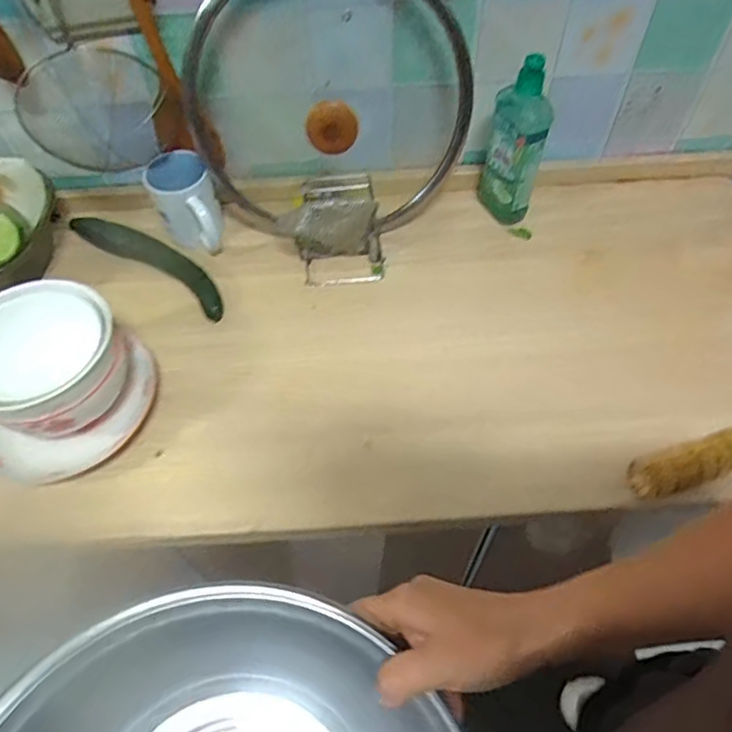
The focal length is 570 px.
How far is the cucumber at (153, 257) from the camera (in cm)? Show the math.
Edge pixels: (74, 217), (223, 312)
Physical size ~ 22.9 cm
Size in the image = sqrt((223 - 74)**2 + (312 - 217)**2) = 177 px
Distance from the camera = focal length * physical size / size in the image = 570 * 22.9 / 177 = 73.7 cm
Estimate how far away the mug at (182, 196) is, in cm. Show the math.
Edge pixels: (162, 153), (215, 254)
Physical size ~ 14.8 cm
Size in the image = sqrt((215 - 162)**2 + (254 - 153)**2) = 114 px
Distance from the camera = focal length * physical size / size in the image = 570 * 14.8 / 114 = 74.0 cm
